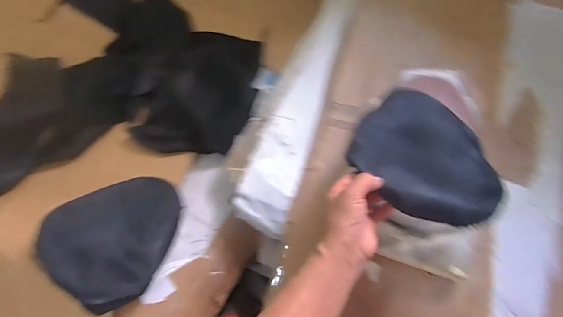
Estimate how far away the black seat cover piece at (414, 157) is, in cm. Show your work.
Edges: (373, 110), (486, 220)
Actual size ≈ 24.2 cm
Apparent size = √((486 − 373)² + (220 − 110)²) = 158 px
Focal length ≈ 350 px
Depth = focal length × actual size / apparent size = 350 × 24.2 / 158 = 53.6 cm
